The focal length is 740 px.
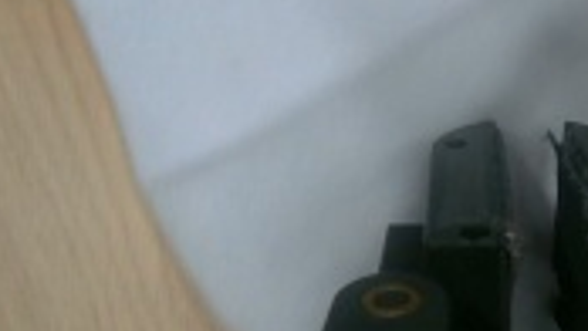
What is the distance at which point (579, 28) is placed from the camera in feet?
0.33

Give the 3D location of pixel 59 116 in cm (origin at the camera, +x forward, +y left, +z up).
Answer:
(13.1, 3.7, 0.8)

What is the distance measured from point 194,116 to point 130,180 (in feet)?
0.05

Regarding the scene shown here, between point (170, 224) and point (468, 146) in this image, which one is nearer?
point (468, 146)

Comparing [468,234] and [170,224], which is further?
[170,224]

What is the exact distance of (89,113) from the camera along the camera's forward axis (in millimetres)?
130

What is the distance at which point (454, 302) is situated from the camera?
0.07 meters

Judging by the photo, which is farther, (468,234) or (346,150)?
(346,150)

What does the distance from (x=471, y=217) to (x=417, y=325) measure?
1.7cm

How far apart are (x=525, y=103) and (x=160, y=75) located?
6.1 cm

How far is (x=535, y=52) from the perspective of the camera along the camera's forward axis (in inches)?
3.94

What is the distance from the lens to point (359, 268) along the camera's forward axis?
0.10m

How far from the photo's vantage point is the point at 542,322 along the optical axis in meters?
0.09

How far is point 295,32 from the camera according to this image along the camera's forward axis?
12.6 centimetres

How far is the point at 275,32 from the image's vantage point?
126mm

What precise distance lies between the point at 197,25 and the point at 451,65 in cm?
4.6

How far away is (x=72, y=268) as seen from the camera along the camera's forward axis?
12.4 centimetres

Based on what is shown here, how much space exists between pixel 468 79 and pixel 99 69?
2.52 inches

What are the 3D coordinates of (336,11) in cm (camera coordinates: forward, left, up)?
(12.5, -0.7, 2.6)

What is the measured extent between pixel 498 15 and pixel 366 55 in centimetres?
2.3

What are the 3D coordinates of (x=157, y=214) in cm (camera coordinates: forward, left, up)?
(12.4, 2.1, -0.8)
